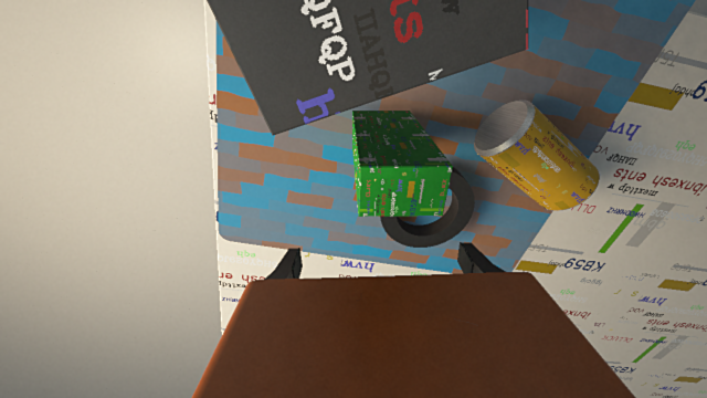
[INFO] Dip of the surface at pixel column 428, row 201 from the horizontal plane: 0 deg
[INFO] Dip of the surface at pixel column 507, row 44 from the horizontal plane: 0 deg
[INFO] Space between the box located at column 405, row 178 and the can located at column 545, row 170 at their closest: 7 centimetres
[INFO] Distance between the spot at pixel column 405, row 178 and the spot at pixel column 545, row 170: 18 centimetres
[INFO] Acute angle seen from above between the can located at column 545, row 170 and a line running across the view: 36 deg
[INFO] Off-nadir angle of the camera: 31 deg
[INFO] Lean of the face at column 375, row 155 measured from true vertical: 0 deg
